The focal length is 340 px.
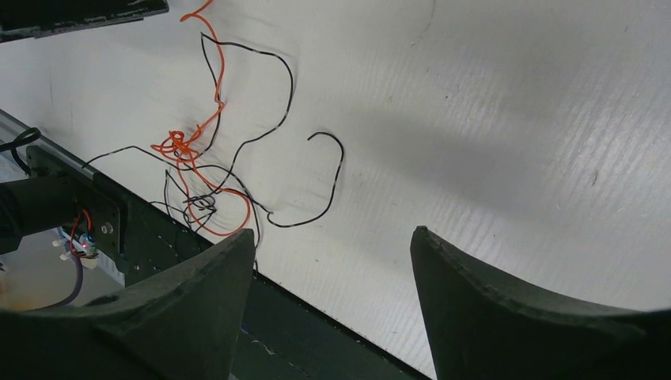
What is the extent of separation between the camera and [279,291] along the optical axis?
291 millimetres

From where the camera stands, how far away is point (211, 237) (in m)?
0.32

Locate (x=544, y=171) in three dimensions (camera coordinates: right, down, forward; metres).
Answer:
(0.111, -0.012, 0.180)

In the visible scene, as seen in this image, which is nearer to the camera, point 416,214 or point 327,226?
point 416,214

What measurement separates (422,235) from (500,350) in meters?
0.06

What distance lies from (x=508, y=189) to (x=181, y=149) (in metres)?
0.25

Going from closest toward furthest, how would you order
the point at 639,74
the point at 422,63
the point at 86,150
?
the point at 639,74
the point at 422,63
the point at 86,150

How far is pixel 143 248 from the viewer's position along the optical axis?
1.227 feet

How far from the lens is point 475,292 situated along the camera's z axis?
0.270 ft

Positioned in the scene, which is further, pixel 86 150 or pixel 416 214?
pixel 86 150

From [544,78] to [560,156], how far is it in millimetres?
40

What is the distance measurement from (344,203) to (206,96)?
148 mm

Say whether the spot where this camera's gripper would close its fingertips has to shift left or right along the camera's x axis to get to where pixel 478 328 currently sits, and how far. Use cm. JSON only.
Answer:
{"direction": "right", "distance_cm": 3.5}

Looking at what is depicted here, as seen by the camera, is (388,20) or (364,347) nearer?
(388,20)

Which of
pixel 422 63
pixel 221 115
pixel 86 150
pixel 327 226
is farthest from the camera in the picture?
pixel 86 150

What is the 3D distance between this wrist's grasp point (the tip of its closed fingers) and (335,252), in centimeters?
10.8

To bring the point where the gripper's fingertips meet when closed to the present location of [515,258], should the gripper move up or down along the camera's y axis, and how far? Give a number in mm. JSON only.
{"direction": "down", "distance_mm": 20}

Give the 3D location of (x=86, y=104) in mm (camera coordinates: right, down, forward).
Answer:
(-269, -95, 365)

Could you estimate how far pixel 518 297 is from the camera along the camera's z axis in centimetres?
7.4

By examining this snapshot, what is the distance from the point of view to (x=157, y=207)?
0.35 metres

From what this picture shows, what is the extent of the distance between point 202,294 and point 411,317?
18.1 centimetres

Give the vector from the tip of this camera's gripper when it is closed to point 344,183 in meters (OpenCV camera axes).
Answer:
(0.007, -0.025, 0.089)

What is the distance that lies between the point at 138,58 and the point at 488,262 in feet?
1.10

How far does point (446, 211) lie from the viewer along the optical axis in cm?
20.9

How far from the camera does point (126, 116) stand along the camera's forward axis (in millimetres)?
337

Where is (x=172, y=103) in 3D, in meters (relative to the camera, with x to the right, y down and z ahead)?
(-0.145, -0.080, 0.301)

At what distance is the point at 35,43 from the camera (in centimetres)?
38.6
